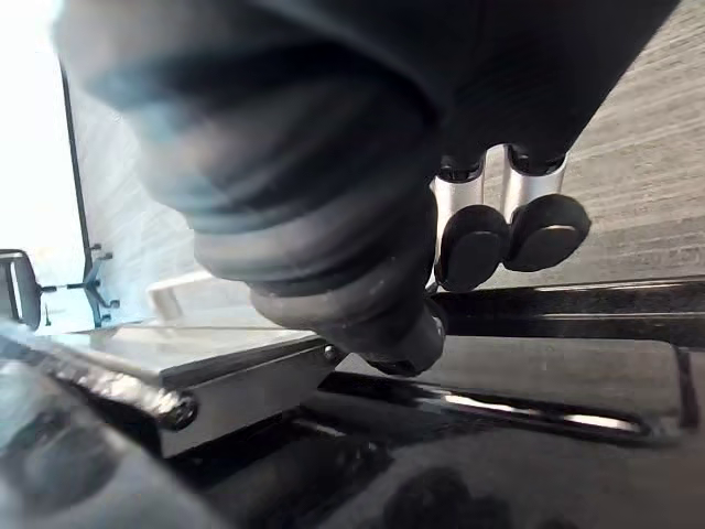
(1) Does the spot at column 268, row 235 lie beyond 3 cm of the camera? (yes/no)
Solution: Yes.
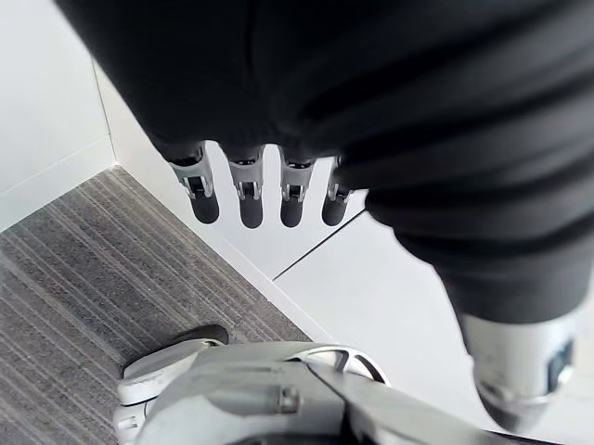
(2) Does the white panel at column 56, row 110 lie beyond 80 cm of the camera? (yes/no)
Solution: No.
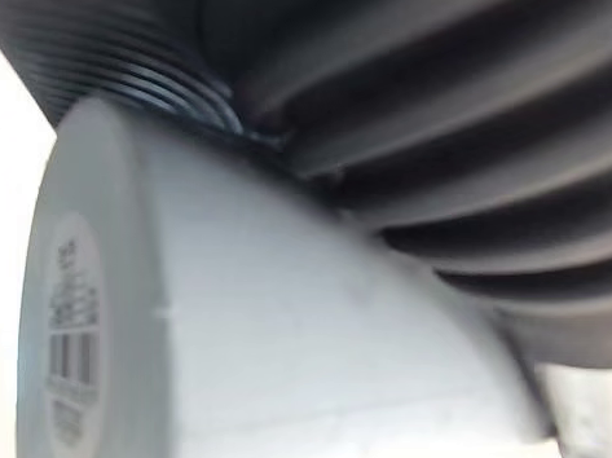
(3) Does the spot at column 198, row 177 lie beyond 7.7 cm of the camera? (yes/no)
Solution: No.
